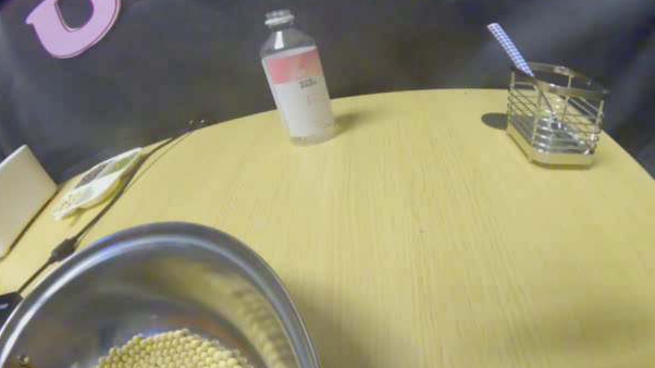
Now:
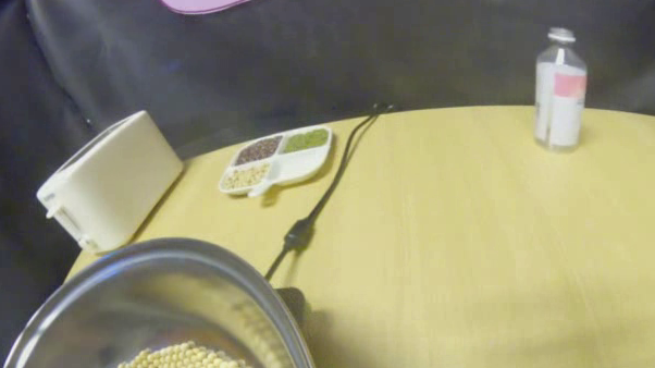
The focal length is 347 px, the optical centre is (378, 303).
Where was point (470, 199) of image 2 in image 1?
[175, 209]
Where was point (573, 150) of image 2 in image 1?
[325, 140]
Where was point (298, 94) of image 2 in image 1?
[134, 119]
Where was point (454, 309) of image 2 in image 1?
hidden
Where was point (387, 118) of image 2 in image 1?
[196, 133]
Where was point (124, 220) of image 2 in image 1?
[2, 238]
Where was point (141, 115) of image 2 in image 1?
[23, 149]
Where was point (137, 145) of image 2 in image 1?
[17, 175]
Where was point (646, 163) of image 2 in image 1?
[428, 140]
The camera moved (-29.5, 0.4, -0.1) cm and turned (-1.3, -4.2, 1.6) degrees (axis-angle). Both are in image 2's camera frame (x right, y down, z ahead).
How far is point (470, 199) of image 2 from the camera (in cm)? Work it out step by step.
In image 1: (175, 209)
Lens distortion: too large to triangulate
Depth ~ 33.4 cm
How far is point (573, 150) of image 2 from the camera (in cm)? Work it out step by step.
In image 1: (325, 140)
Lens distortion: too large to triangulate
Depth ~ 35.9 cm
